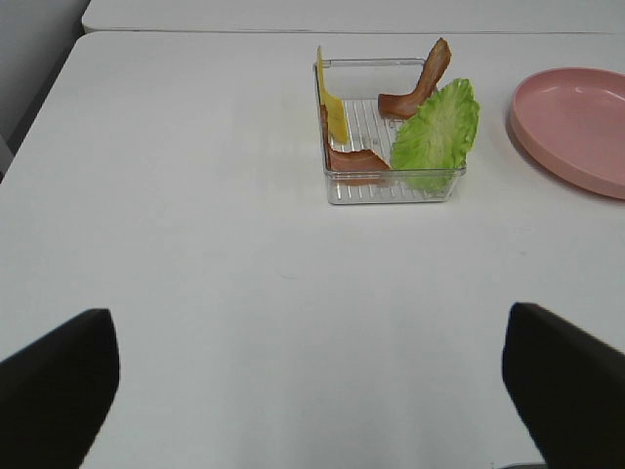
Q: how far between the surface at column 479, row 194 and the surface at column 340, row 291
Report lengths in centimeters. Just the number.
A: 18.8
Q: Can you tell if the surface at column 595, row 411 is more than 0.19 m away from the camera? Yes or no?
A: no
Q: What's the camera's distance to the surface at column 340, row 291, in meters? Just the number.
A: 0.412
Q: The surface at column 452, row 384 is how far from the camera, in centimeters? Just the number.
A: 36.1
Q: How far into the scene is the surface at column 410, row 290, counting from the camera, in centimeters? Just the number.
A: 41.5
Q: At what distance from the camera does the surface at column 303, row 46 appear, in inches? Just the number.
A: 26.2
